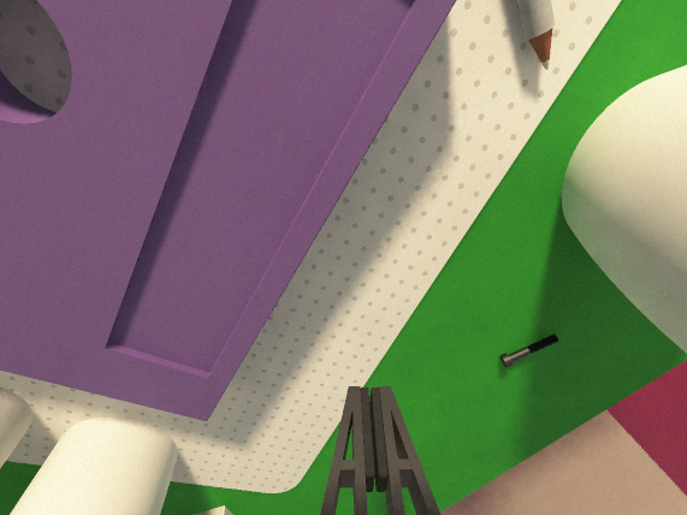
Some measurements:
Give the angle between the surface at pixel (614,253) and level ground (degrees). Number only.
79
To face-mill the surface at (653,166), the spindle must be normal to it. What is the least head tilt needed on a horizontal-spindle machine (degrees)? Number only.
10
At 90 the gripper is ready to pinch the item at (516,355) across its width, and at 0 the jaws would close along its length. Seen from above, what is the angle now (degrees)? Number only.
29
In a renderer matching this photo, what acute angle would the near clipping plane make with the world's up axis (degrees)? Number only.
63
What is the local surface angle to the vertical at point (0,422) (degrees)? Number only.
2
